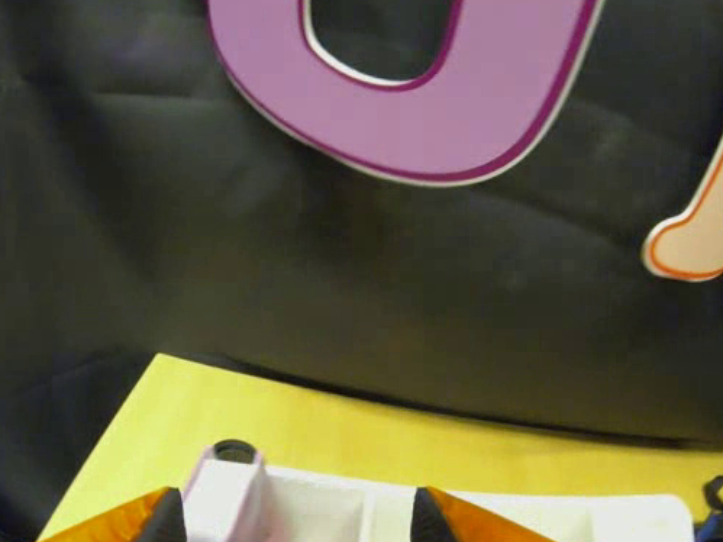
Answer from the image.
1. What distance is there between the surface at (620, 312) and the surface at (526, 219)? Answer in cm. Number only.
12.5
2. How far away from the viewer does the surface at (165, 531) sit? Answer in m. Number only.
0.107
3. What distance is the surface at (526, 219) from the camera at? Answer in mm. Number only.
308
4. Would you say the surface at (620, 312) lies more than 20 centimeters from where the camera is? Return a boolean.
True
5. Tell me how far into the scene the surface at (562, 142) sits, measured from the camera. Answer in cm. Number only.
27.2
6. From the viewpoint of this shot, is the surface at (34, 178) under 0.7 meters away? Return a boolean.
True
